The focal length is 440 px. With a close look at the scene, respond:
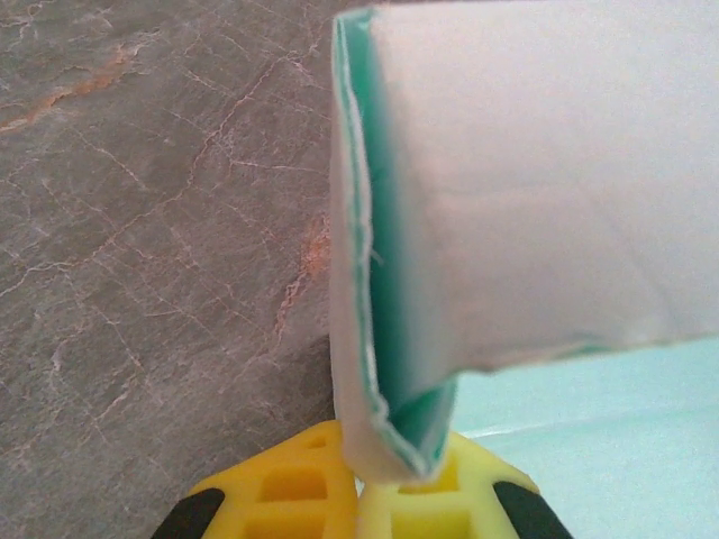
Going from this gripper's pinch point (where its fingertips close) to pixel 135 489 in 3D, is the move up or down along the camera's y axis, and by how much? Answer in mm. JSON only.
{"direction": "down", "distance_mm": 21}

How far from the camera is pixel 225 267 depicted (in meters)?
0.140

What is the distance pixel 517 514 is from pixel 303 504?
28 millimetres

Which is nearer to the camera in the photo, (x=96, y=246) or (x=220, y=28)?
(x=96, y=246)

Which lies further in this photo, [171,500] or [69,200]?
[69,200]

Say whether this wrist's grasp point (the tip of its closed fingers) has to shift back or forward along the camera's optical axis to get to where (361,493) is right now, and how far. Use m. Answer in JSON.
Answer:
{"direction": "back", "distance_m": 0.031}

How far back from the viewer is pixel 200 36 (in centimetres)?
17.3

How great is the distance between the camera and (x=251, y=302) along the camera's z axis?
0.450 feet

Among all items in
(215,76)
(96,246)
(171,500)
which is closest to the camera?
(171,500)

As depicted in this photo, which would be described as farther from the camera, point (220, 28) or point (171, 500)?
point (220, 28)

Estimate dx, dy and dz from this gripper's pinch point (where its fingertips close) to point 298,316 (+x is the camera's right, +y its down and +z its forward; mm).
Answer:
(-19, -20, 45)

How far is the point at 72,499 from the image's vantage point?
0.108 m

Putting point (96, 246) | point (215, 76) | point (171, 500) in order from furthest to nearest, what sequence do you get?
point (215, 76) > point (96, 246) > point (171, 500)

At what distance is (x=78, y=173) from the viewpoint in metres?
0.141

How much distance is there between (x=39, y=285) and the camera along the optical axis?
0.125m

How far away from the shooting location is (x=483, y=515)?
0.056 m

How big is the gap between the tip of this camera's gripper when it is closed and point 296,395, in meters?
0.040

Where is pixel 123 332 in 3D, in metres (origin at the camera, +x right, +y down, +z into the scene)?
(-0.066, 0.018, 0.126)

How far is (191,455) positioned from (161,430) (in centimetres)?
1.1

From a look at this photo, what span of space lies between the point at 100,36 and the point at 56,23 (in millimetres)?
15

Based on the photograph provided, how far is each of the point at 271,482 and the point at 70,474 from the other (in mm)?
73

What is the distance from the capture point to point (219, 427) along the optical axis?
122mm

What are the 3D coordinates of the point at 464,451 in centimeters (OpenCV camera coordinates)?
(1.8, 3.0, 7.3)

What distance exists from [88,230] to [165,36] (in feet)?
0.283

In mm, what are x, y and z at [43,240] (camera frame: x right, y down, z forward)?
(-92, -9, 130)

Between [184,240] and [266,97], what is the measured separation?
0.221 ft

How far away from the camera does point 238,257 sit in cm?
14.2
